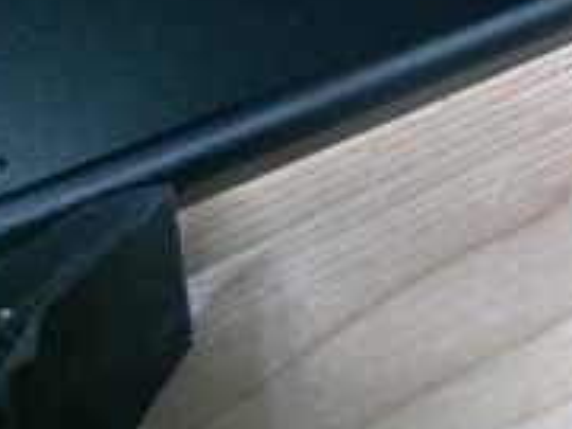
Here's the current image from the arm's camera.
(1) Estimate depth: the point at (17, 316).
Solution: 7.2cm
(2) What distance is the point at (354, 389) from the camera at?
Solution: 13.1cm
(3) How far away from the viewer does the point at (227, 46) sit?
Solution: 14.3cm
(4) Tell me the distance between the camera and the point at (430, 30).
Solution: 13.0cm
